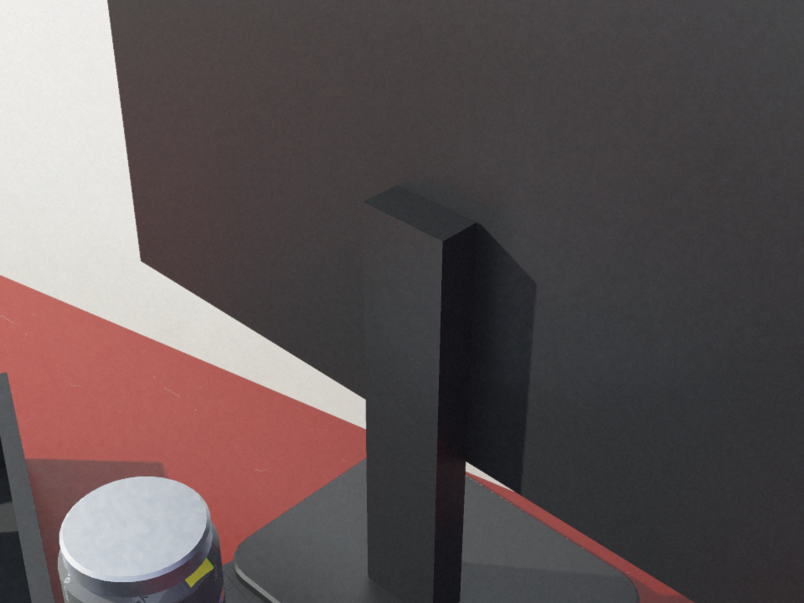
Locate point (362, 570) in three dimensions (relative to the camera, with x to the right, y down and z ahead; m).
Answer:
(-0.025, 0.170, 0.815)

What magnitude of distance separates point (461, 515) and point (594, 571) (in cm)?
11.7

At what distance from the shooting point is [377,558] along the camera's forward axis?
31.24 inches

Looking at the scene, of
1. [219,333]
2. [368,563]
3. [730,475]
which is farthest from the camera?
[219,333]

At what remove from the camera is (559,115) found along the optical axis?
577 millimetres

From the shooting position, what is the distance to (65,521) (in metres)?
0.682

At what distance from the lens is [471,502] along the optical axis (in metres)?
0.867

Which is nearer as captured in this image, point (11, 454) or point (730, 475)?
point (730, 475)

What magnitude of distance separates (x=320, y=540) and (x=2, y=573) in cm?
20.3

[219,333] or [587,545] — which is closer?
[587,545]

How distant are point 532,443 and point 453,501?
7.7 centimetres

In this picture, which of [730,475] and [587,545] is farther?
[587,545]

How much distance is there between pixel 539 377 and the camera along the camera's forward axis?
0.659 meters

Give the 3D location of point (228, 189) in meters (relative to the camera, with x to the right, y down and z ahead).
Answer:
(-0.106, -0.068, 0.791)

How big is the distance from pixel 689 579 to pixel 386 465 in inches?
7.39

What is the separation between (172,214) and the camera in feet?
2.790

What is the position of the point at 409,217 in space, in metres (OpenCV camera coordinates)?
(0.004, -0.042, 0.647)

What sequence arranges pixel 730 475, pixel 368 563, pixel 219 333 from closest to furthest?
pixel 730 475
pixel 368 563
pixel 219 333

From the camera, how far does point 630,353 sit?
0.607m

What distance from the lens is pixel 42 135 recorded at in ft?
4.221

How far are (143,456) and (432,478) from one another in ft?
0.944

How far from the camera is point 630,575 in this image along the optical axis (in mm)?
829

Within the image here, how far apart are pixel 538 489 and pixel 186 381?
38.4 centimetres
